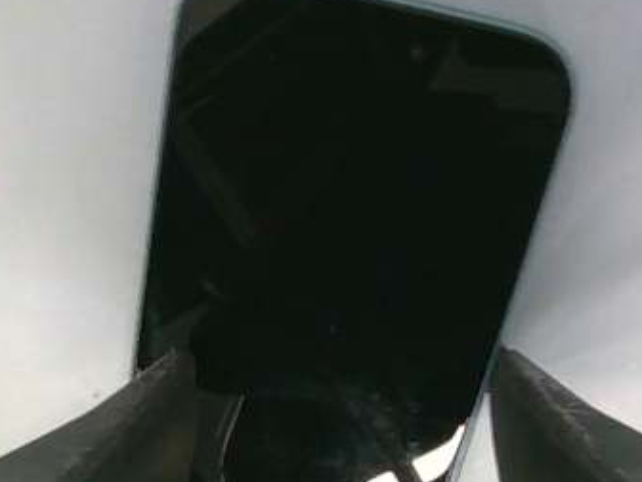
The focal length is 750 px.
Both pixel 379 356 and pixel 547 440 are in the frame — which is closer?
pixel 547 440

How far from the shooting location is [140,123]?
148 mm

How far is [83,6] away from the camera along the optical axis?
14.3cm

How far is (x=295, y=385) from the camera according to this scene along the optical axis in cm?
15.4

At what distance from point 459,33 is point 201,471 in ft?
0.349

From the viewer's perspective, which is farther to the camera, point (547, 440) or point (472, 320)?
point (472, 320)

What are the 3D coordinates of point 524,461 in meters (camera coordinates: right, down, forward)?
(0.033, 0.036, 0.120)

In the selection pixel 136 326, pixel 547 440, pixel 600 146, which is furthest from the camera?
pixel 136 326

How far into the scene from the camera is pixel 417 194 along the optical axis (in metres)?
0.139

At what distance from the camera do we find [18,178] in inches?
6.15

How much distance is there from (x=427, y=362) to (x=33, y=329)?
0.087 meters

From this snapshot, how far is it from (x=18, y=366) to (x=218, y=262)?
0.058 metres

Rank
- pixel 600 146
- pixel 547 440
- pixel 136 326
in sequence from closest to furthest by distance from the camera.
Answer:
pixel 547 440
pixel 600 146
pixel 136 326

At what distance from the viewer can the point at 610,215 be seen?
137mm

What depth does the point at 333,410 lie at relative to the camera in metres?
0.155

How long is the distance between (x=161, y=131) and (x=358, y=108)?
0.127 feet

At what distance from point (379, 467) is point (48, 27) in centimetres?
11.0

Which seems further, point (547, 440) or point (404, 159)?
point (404, 159)

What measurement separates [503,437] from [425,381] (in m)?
0.020

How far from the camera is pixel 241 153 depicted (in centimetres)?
14.2

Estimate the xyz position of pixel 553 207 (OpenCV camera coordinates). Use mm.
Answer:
(43, -7, 139)

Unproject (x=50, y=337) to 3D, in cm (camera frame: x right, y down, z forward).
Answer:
(-6.0, 2.1, 16.6)

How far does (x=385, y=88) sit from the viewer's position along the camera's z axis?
134 mm
